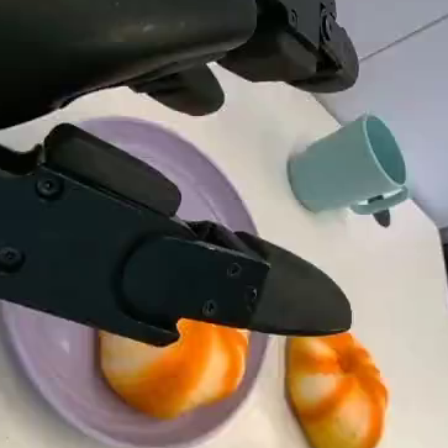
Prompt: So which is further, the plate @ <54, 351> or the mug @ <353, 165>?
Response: mug

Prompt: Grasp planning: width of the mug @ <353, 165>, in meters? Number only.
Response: 0.118

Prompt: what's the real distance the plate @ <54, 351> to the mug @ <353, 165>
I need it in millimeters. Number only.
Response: 298

